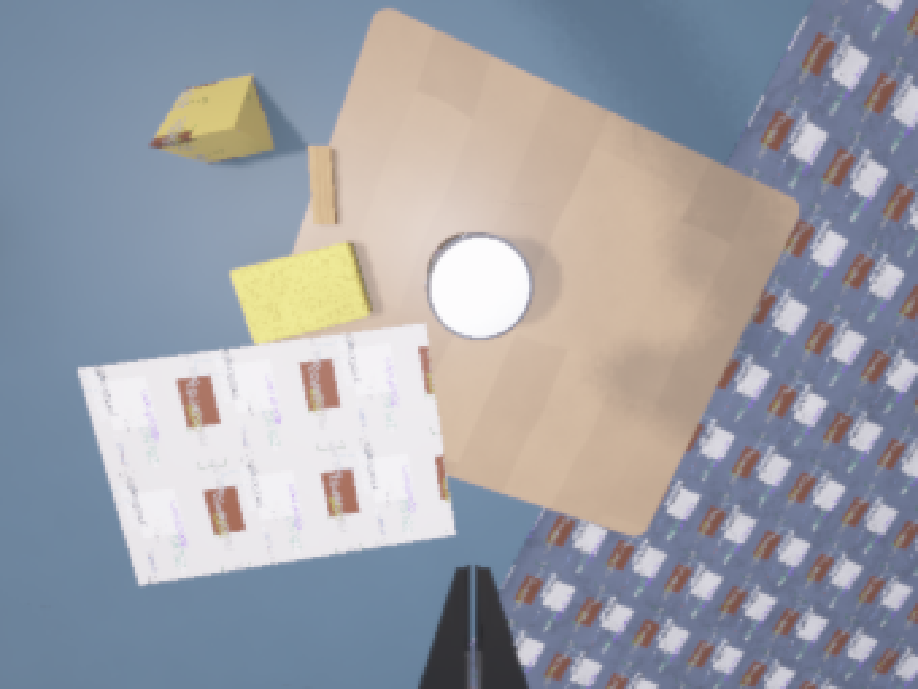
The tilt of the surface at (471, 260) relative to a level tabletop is 0°.
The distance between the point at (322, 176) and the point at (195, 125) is 97 millimetres.
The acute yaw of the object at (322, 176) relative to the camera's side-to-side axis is 89°.
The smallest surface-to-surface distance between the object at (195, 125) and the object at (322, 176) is 29 millimetres.
